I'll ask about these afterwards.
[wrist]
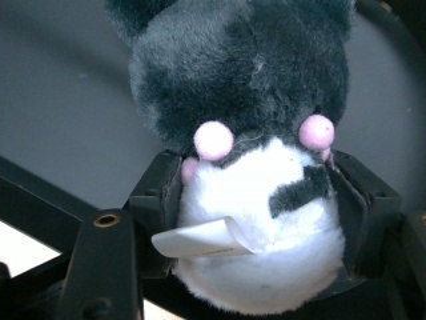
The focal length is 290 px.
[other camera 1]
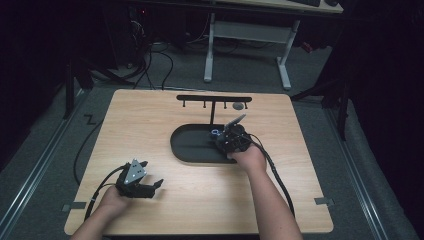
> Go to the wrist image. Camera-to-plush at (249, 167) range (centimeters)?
~6.6 cm
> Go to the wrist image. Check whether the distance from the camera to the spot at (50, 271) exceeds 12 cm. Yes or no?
no
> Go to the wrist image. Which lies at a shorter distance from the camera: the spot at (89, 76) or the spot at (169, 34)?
the spot at (169, 34)
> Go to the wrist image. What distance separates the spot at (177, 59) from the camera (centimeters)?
~7.0 cm
